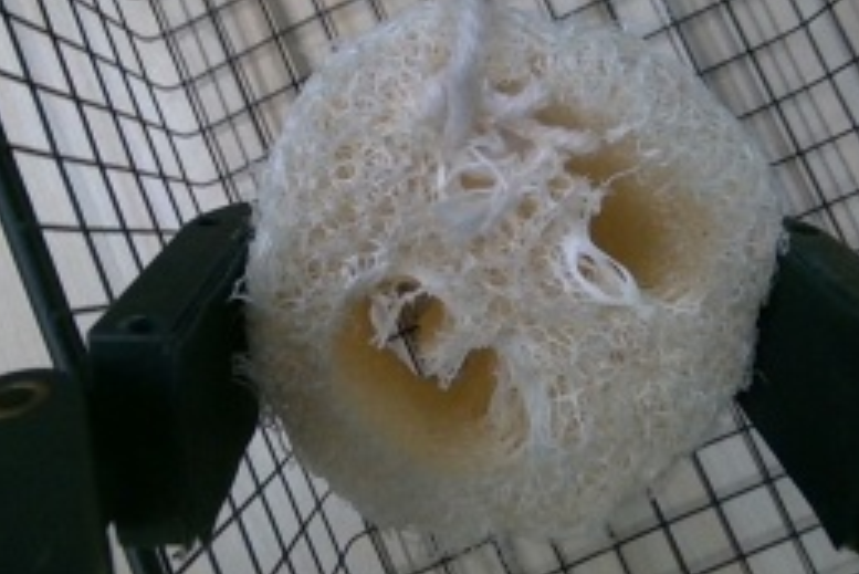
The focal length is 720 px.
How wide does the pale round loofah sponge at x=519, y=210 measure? 5.5 centimeters.
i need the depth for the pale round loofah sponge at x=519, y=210 6.7 centimeters.
